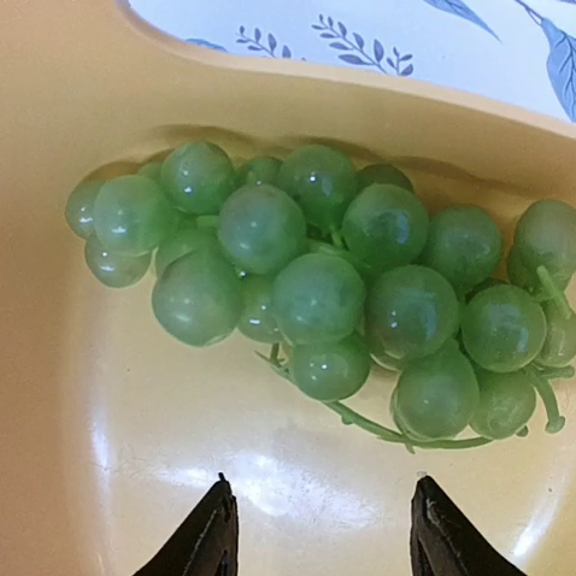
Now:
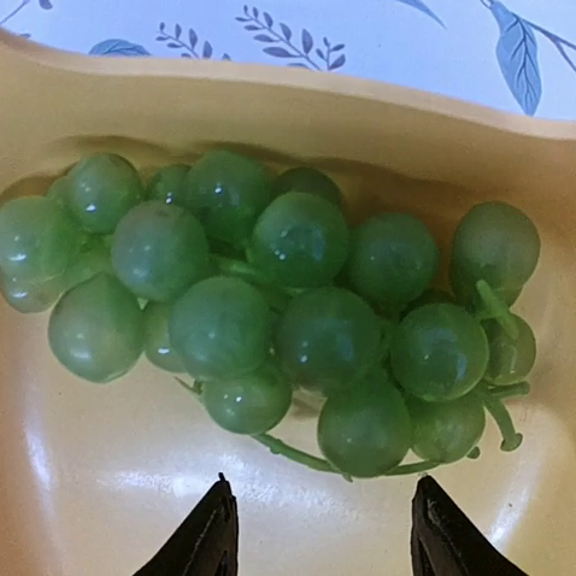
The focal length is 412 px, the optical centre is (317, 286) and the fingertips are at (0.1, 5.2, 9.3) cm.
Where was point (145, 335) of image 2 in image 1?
[241, 306]
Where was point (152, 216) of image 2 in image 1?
[261, 196]
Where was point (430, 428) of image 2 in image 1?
[488, 403]
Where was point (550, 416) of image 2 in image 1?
out of view
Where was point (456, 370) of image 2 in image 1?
[518, 343]
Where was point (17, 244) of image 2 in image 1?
[120, 217]
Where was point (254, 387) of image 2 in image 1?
[339, 356]
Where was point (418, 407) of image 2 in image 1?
[484, 378]
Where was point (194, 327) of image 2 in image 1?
[298, 294]
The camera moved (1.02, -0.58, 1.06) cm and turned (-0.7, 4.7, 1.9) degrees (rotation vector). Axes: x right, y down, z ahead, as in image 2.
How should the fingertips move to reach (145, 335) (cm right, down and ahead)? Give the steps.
Match in image 1: (241, 306)
Lens distortion: too large to triangulate
Depth by eye ≈ 8.5 cm
Right of the camera ≈ -3.8 cm
Down from the camera ≈ 1.1 cm
Offset = (right, down, depth) - fingertips = (-3.8, 1.1, 8.5) - (0.1, 5.2, 9.3) = (-3.9, -4.1, -0.8) cm
Between the fingers? no
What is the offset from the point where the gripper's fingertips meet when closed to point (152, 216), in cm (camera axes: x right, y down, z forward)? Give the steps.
Match in image 1: (261, 196)
Lens distortion: too large to triangulate
Depth by eye ≈ 7.5 cm
Right of the camera ≈ -3.2 cm
Down from the camera ≈ -1.4 cm
Offset = (right, down, depth) - fingertips = (-3.2, -1.4, 7.5) - (0.1, 5.2, 9.3) = (-3.3, -6.6, -1.8) cm
Between the fingers? no
